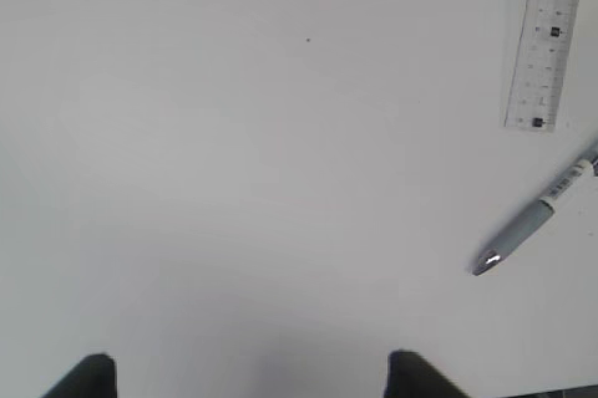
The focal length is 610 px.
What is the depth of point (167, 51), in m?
0.34
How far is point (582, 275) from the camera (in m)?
0.36
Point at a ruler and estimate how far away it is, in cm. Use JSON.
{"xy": [553, 0], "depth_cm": 35.1}
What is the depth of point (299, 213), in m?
0.35
